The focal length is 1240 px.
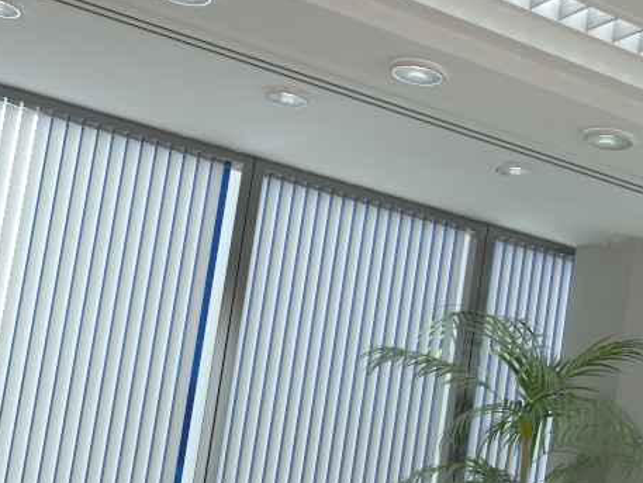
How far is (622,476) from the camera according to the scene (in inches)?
290

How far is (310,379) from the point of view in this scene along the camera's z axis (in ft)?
24.1

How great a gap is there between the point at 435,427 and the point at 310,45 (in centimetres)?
354

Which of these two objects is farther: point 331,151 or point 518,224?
point 518,224

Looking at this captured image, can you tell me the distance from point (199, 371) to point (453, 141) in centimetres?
200

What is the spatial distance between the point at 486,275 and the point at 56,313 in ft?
8.78

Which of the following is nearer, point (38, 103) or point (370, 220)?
point (38, 103)

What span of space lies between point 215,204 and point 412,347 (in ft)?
4.95

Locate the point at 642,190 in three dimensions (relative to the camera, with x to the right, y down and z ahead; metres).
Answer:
(1.71, -0.28, 6.55)

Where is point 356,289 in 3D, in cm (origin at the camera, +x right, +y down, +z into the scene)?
(22, 29, 760)

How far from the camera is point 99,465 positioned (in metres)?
6.75

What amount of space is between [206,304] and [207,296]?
0.16ft

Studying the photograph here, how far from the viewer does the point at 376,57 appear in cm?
478

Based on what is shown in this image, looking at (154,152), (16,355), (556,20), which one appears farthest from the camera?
(154,152)

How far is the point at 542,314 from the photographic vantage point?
321 inches

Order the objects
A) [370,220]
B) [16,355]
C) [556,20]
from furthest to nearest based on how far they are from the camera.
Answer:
[370,220]
[16,355]
[556,20]

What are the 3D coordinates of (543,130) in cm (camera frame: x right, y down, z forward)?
(95, -47, 529)

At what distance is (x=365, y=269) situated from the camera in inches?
299

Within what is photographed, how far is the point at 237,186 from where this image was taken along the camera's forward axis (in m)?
7.21

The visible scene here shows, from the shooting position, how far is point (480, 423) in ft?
25.9

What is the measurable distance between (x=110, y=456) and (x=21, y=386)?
591 mm

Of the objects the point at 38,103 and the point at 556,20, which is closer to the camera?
the point at 556,20

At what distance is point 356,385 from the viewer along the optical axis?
7.47 metres
